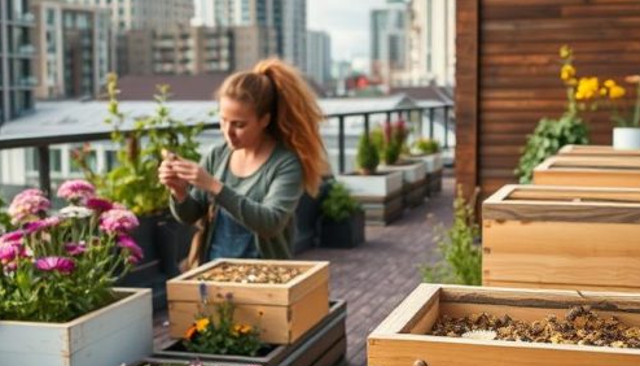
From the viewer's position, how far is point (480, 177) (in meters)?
7.89

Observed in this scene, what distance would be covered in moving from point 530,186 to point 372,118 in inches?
268

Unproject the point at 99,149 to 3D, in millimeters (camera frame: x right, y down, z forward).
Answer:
(-1320, -197, 5807)

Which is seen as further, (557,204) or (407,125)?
(407,125)

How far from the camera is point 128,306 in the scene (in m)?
3.39

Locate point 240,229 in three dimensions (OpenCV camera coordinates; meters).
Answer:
(-0.35, 0.20, 4.27)

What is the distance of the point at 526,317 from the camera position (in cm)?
187

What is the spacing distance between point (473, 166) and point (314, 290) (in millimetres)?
4287

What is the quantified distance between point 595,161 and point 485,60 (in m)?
3.23

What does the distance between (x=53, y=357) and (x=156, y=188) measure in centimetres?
266

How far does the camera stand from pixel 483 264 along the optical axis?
10.5 feet

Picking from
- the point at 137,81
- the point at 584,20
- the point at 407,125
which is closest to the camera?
the point at 584,20

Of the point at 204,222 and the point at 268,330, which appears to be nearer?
the point at 268,330

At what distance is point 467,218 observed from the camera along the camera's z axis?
6.82 meters

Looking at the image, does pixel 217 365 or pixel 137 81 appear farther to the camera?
pixel 137 81

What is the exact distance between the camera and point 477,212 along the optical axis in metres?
7.88

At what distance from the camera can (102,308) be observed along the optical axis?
130 inches

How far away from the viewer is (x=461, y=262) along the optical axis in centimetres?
432

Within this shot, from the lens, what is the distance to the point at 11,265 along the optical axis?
3.28m

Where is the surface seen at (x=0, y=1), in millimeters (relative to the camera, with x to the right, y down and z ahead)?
(-19977, -11305, 60704)

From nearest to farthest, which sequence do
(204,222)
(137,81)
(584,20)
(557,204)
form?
(557,204) < (204,222) < (584,20) < (137,81)

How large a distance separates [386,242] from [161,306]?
114 inches

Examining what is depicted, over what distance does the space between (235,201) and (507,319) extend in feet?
6.65
